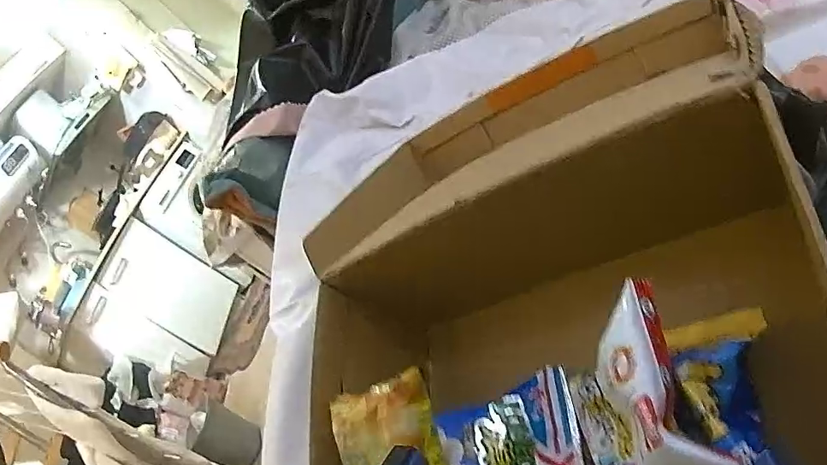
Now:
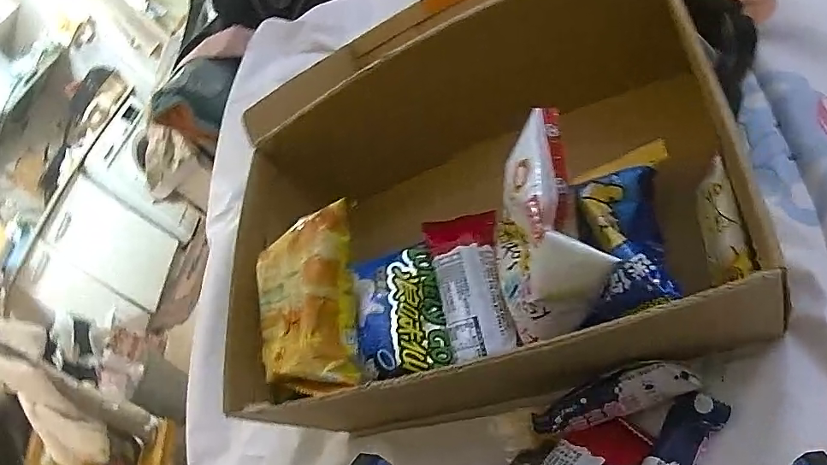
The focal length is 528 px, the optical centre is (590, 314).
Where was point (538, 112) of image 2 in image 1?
[631, 285]
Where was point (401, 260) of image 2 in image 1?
[488, 416]
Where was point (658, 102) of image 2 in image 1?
[754, 237]
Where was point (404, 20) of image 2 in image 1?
[468, 117]
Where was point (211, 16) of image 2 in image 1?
[259, 90]
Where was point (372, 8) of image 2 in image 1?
[430, 81]
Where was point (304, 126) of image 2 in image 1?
[372, 263]
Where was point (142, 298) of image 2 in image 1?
[201, 342]
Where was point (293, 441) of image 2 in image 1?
out of view
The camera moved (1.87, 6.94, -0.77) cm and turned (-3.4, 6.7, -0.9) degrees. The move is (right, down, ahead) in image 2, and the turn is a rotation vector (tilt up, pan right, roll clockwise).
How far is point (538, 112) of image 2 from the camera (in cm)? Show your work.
In image 1: (631, 285)
Lens distortion: too large to triangulate
Estimated depth ≈ 23.4 cm
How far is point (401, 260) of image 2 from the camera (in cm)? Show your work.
In image 1: (488, 416)
Lens distortion: too large to triangulate
Estimated depth ≈ 28.6 cm
